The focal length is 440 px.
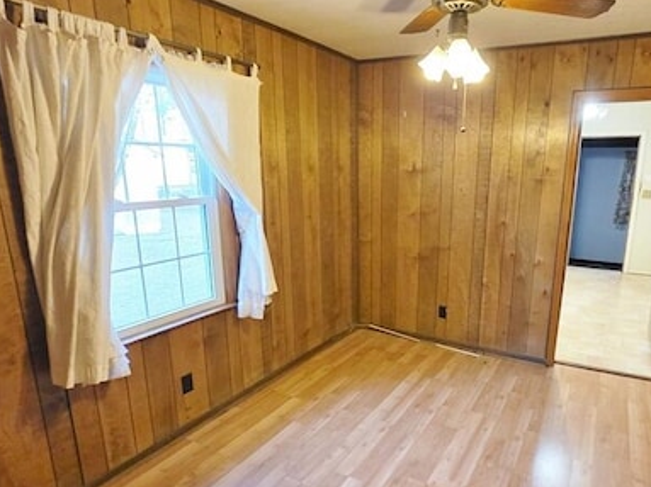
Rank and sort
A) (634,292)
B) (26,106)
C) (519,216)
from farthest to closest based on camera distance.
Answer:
(634,292) > (519,216) > (26,106)

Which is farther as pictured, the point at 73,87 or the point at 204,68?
the point at 204,68

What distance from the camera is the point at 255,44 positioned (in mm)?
2780

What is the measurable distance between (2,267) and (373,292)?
106 inches

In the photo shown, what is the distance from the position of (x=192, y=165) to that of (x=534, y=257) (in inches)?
94.1

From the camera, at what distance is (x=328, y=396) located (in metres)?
2.88

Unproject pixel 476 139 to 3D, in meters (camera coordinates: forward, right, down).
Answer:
(3.21, 1.17, -0.78)

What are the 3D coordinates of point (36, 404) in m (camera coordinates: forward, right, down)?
(1.95, -1.14, 0.67)

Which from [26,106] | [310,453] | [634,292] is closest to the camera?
[26,106]

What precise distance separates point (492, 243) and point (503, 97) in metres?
1.07

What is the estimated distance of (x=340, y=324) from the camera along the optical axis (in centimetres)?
387

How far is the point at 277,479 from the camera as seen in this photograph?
6.99 ft

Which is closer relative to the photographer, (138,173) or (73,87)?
(73,87)

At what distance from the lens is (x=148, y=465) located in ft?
7.61

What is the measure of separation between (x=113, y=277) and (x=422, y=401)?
1909mm

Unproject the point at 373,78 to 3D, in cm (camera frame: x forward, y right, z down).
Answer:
(363, 43, -133)

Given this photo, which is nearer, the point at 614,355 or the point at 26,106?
the point at 26,106

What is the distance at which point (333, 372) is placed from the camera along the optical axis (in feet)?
10.6

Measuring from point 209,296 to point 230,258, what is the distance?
251 millimetres

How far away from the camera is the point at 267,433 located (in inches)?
99.0

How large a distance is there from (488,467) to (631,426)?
1005 millimetres

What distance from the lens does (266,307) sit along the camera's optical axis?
3.08 m

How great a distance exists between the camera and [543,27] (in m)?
2.53
